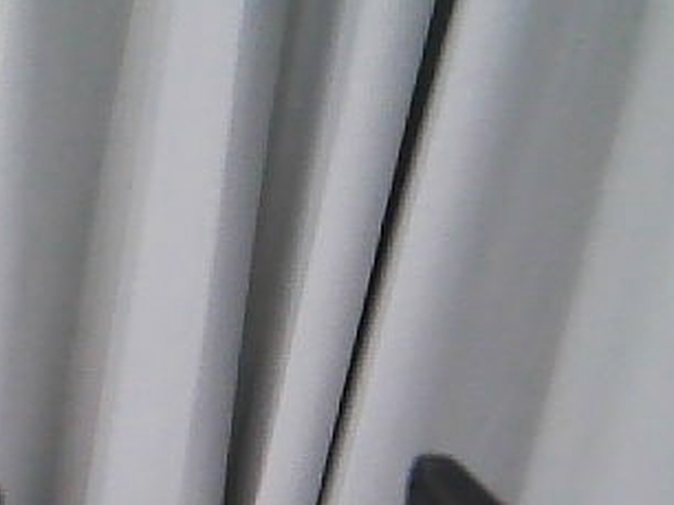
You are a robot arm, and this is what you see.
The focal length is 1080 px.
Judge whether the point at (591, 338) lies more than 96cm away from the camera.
No
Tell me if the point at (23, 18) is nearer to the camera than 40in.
Yes
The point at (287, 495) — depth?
67.1cm
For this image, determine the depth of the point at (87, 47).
65.4cm
